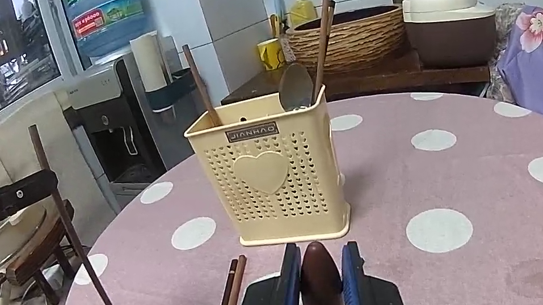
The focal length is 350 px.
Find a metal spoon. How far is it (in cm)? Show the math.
Location: (295, 87)
Endpoints: (278, 89), (312, 83)
Size in pixels = √((312 − 278)² + (89 − 83)²) = 35 px
Real size ≈ 3.7 cm
Depth = focal length × real size ÷ size in pixels = 350 × 3.7 ÷ 35 = 37.0 cm
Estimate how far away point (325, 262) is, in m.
0.119
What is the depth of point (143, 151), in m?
1.013
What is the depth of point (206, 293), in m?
0.352
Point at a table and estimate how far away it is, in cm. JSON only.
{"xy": [491, 195], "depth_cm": 37.5}
